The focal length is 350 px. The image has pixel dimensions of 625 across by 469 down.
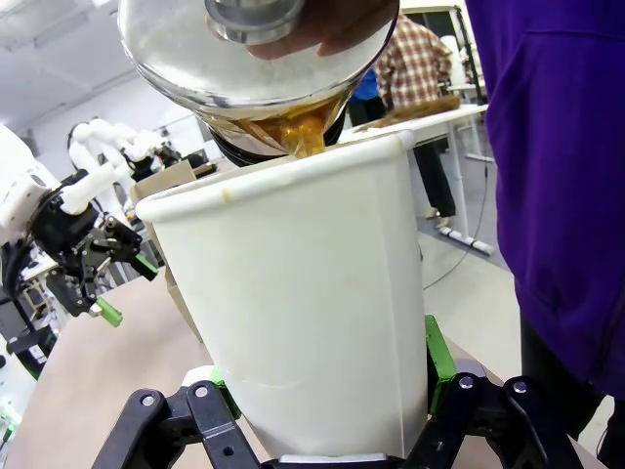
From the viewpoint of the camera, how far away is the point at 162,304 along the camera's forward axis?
609mm

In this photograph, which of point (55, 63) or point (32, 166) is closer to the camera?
point (32, 166)

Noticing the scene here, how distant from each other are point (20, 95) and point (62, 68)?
664mm

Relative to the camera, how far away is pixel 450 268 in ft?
6.623

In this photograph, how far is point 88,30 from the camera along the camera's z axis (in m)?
2.537

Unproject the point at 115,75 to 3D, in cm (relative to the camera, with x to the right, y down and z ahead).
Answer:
(-326.7, -277.4, 481.9)

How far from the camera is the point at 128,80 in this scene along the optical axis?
514.3cm

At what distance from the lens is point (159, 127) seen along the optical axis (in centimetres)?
553.4

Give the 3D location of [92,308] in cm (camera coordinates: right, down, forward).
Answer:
(-25.6, 7.6, 35.4)

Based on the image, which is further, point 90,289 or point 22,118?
point 22,118

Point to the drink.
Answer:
(305,132)

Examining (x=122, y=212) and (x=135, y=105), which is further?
(x=135, y=105)

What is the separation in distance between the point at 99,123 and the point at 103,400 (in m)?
1.909

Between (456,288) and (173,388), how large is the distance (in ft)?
5.663

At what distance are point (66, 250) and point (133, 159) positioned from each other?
1.822 m

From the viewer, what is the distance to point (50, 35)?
6.973 ft

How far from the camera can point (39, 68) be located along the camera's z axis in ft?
8.718

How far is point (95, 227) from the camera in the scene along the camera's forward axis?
0.405 metres
